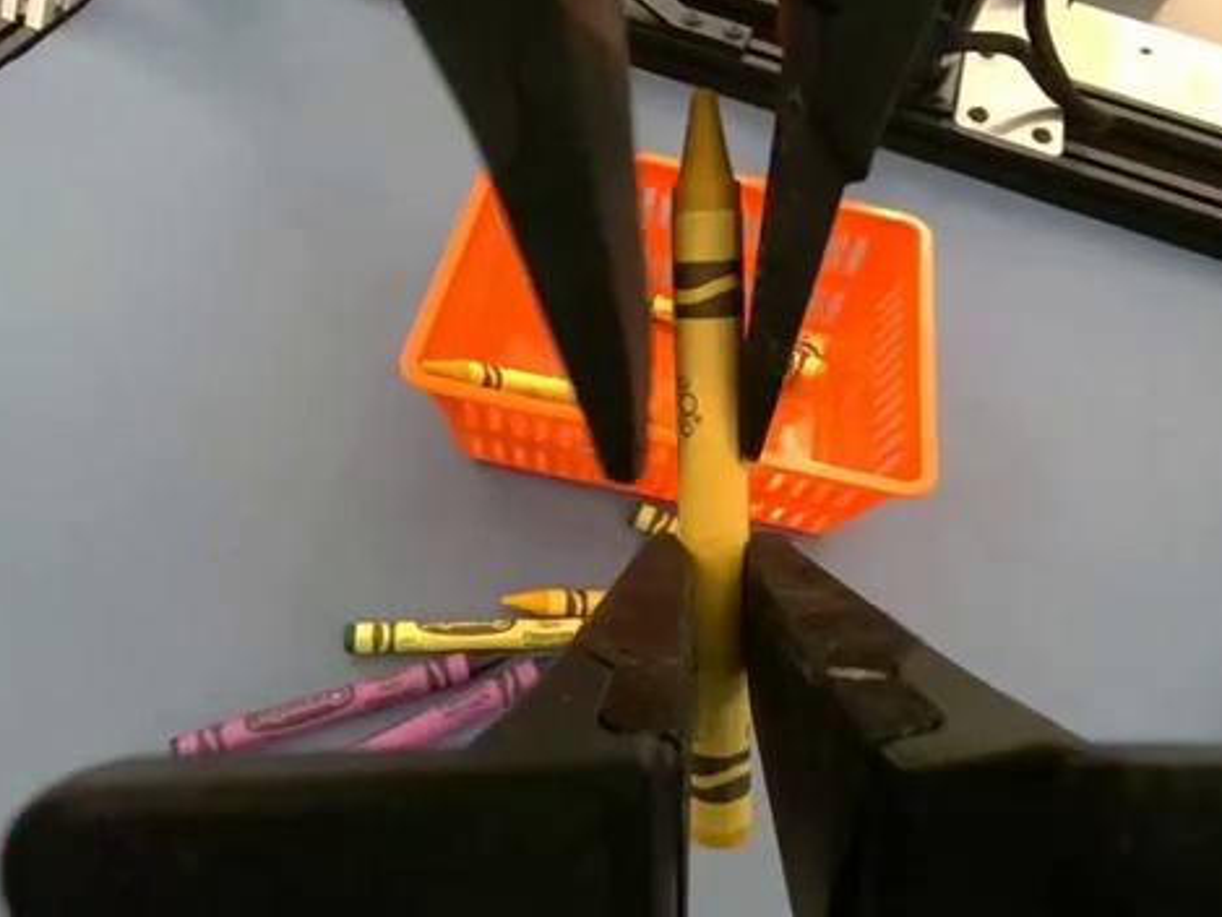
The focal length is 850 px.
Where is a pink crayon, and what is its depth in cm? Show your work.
Position in the image: (360, 696)
Edge pixels: (176, 753), (498, 656)
Span in the image = √((498 - 176)² + (753 - 656)²) = 336 px
True span ≈ 8.8 cm
Distance = focal length × true span / span in the image = 850 × 8.8 / 336 = 22.3 cm
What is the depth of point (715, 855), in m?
0.231
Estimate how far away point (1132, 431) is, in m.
0.333
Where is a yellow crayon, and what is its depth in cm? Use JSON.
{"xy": [715, 504], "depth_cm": 10.1}
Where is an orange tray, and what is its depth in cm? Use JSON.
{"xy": [829, 436], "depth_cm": 29.9}
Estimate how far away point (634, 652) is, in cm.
7.4
